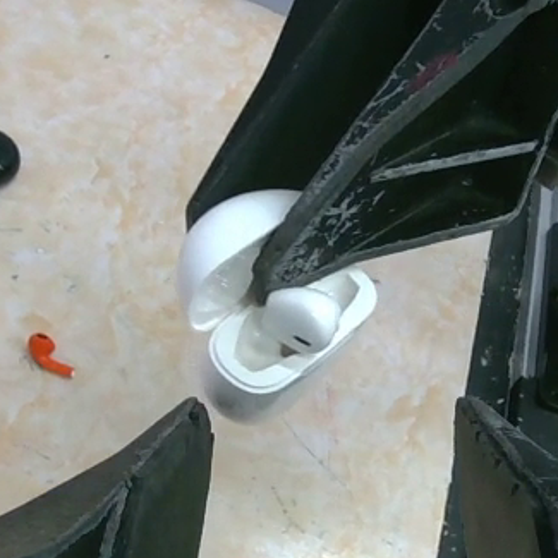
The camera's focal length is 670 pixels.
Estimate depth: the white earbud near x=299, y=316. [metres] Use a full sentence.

The range from the camera to the white earbud near x=299, y=316 is 0.141 m.

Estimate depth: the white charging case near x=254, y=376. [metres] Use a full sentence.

The range from the camera to the white charging case near x=254, y=376 is 0.141 m.

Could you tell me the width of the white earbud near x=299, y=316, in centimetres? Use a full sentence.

The span of the white earbud near x=299, y=316 from edge to edge is 1.6 cm.

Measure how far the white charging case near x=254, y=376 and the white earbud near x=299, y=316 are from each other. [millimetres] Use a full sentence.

The white earbud near x=299, y=316 lies at a distance from the white charging case near x=254, y=376 of about 16 mm.

